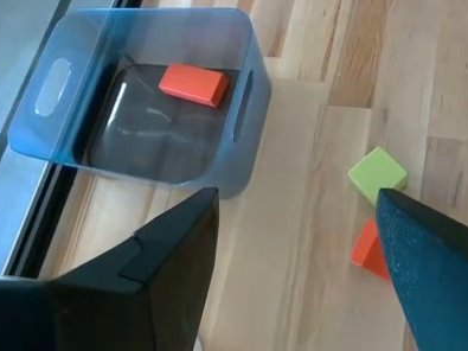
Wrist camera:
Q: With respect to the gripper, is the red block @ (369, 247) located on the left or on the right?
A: Right
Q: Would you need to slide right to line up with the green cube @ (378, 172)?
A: Yes
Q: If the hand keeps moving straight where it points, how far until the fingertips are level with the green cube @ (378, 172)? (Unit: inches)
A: 5.9 in
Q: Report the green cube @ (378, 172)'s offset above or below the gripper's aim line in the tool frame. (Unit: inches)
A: Down 2.2 in
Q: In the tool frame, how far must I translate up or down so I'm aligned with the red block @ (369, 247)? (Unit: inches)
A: Down 3.8 in
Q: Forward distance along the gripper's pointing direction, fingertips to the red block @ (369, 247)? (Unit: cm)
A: 11.8 cm
